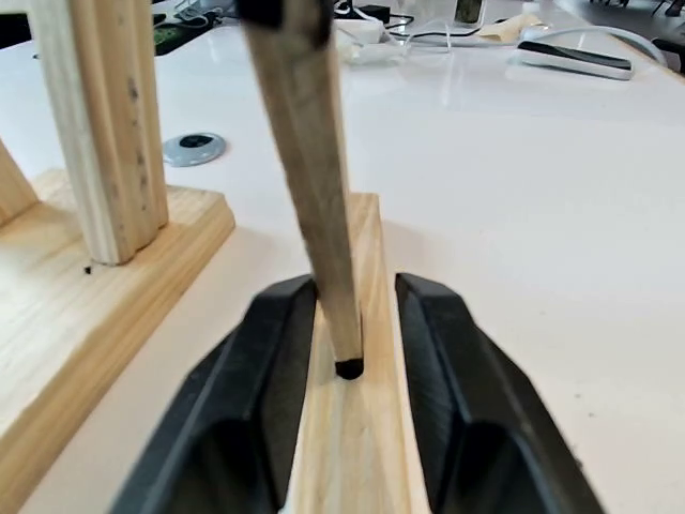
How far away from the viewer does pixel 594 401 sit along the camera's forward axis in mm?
130

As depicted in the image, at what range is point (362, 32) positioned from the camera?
541 mm

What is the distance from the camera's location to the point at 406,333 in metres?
0.087

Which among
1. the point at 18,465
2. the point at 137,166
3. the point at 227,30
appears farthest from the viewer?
the point at 227,30

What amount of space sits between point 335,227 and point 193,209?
141mm

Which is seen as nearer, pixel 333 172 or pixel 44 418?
pixel 333 172

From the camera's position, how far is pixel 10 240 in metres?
0.167

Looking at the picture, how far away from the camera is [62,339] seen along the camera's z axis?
12.7 centimetres

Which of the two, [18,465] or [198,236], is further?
[198,236]

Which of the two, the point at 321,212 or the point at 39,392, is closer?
the point at 321,212

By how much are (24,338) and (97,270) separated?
3.9 cm

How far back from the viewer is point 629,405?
5.04 inches

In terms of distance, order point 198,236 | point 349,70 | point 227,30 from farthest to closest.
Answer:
point 227,30 > point 349,70 > point 198,236

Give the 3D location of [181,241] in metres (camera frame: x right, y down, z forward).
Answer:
(-0.085, -0.016, 0.165)

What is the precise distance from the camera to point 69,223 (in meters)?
0.177

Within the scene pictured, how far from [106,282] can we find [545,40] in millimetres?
682

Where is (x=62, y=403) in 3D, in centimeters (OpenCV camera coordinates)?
(-10.4, 4.8, 11.8)

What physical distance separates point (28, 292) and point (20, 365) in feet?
0.136

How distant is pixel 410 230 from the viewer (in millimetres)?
206

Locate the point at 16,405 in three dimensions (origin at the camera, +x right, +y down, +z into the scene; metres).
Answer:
(-0.112, 0.045, 0.108)

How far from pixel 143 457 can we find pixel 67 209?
0.642ft

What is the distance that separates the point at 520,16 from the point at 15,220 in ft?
2.630

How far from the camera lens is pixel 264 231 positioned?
7.95 inches
